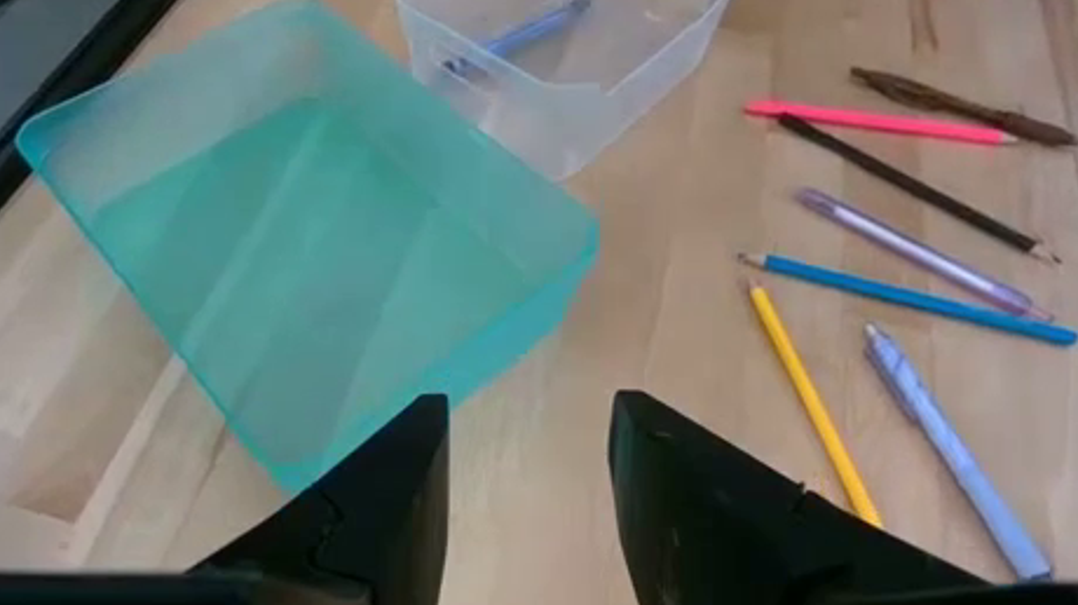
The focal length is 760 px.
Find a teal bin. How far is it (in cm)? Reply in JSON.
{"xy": [315, 273], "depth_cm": 41.9}
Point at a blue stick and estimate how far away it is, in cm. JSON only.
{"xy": [516, 34], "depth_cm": 53.0}
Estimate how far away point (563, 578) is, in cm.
32.8
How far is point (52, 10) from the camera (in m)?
2.06
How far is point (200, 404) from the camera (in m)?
0.37
